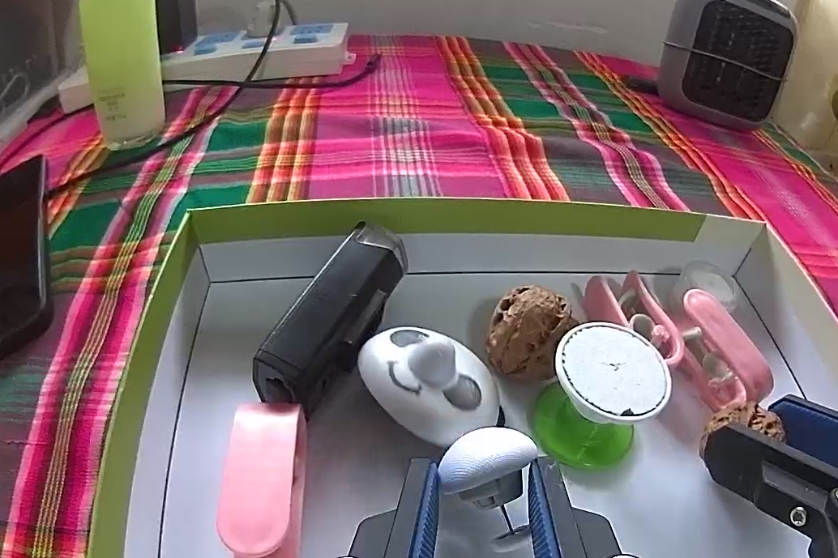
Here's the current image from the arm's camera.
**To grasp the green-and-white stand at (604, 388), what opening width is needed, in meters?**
0.027 m.

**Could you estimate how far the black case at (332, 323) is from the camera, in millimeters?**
137 mm.

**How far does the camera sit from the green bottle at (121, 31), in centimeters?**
18.6 cm.

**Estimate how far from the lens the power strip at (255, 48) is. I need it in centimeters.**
29.9 cm.

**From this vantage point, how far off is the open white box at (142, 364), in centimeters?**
11.2 cm.

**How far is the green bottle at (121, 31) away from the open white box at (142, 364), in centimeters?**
22.8 cm.

